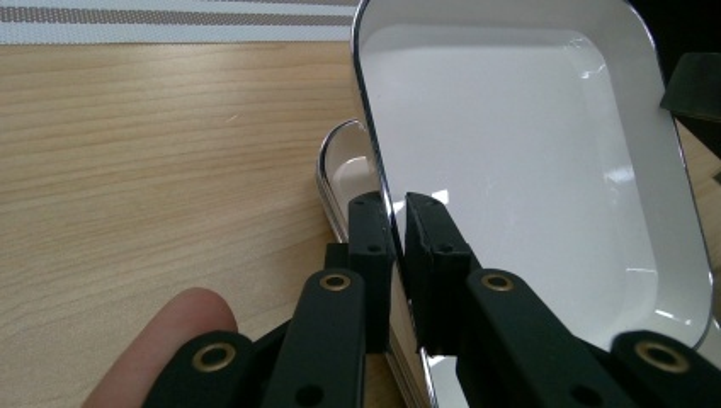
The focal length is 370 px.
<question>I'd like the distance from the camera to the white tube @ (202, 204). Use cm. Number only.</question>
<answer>Not found.</answer>
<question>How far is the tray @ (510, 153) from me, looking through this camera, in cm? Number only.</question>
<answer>16</answer>
